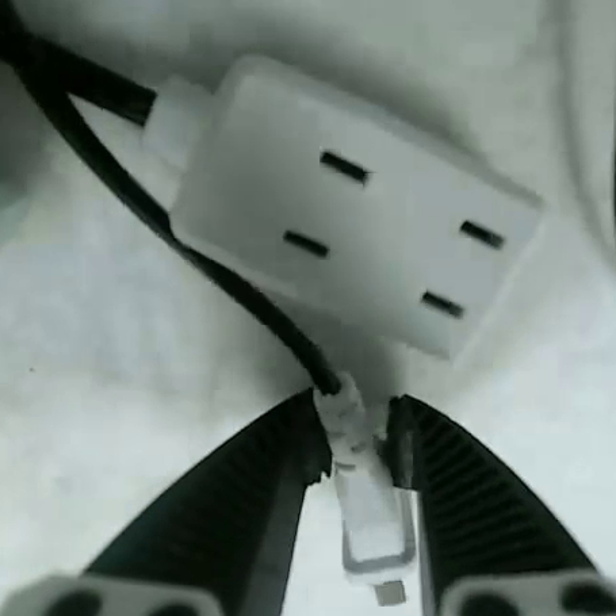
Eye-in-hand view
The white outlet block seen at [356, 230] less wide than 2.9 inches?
Yes
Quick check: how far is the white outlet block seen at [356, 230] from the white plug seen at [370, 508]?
2.3 inches
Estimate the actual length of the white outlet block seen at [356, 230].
2.1 inches
